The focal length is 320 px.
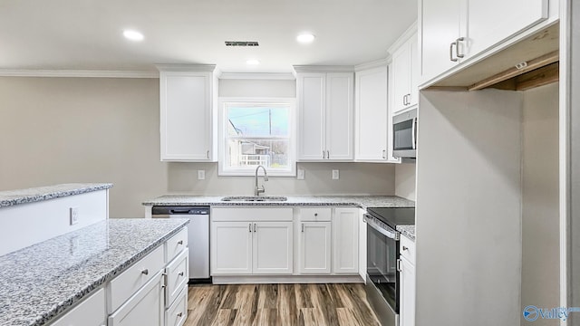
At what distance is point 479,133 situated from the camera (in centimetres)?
165

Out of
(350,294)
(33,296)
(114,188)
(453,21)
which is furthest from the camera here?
(114,188)

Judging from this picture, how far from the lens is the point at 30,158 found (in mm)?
3869

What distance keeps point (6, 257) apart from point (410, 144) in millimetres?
2451

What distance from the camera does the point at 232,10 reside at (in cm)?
224

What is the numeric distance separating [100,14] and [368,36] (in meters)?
2.08

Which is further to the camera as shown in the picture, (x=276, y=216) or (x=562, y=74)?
(x=276, y=216)

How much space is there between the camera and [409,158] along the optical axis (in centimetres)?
263

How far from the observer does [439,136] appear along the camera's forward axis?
1.66m

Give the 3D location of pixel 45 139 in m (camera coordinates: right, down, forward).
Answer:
(-2.96, -0.29, 3.88)

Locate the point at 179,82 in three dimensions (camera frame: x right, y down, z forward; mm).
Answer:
(-1214, -884, 3533)

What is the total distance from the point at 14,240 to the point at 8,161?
3168 millimetres

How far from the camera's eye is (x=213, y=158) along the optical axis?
3.60m

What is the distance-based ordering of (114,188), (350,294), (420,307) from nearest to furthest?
1. (420,307)
2. (350,294)
3. (114,188)

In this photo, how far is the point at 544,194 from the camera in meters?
1.51

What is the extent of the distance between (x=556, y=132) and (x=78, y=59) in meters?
4.06

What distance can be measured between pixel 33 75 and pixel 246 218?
3134 mm

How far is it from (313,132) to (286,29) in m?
1.30

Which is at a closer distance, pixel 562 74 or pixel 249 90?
pixel 562 74

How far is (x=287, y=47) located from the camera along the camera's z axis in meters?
2.98

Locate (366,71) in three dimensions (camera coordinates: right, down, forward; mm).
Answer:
(827, -993, 3459)

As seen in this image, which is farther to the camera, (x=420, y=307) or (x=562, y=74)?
(x=420, y=307)

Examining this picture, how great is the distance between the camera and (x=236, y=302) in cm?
297
